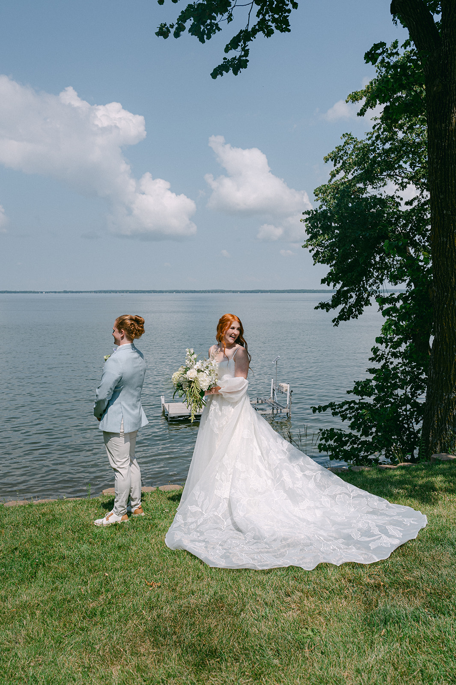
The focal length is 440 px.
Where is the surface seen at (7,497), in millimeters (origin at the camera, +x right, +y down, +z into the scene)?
(-6560, 4608, 13094)

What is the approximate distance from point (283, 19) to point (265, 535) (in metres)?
9.22

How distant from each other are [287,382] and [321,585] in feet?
90.4

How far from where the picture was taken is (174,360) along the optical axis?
1626 inches

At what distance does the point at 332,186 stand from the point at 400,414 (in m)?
9.50

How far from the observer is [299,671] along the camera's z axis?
314cm

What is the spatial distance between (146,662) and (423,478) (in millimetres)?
5382

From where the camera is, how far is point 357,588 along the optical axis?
4.09m

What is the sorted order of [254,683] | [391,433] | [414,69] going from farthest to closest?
[391,433], [414,69], [254,683]

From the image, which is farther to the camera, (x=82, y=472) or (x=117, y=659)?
(x=82, y=472)

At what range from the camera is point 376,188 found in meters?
15.7

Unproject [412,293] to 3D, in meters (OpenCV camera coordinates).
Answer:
(4.12, -1.09, 9.87)

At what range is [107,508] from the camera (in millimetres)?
6816

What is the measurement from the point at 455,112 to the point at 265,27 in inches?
158

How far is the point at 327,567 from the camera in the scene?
14.7 ft

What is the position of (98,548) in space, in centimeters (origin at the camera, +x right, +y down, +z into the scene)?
(-155, 245, 526)

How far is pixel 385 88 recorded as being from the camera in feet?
29.5

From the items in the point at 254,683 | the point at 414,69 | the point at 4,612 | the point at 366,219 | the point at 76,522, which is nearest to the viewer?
the point at 254,683

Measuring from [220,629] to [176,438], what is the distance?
17.3 meters

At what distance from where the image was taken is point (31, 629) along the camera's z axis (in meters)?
3.73

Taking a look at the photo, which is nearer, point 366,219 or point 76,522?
point 76,522

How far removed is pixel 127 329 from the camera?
589 centimetres

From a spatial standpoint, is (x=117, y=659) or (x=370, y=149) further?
(x=370, y=149)
